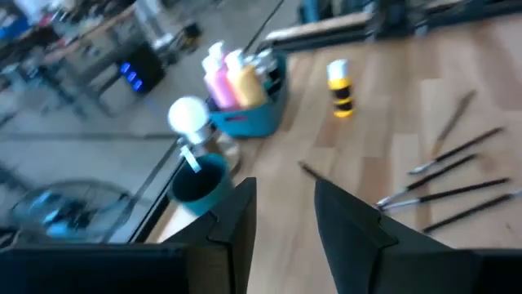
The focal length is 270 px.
> The gripper must shift which way to line up with the dark handle located at 495,201, left or right?
right
> How far in the gripper's pointing direction does the dark handle located at 495,201 lie beyond the fingertips? A rough figure will do.
around 6 in
> Determine the vertical component, in the gripper camera image, of the dark handle located at 495,201's offset from the gripper's pointing line. A rough figure will do.
4 in down
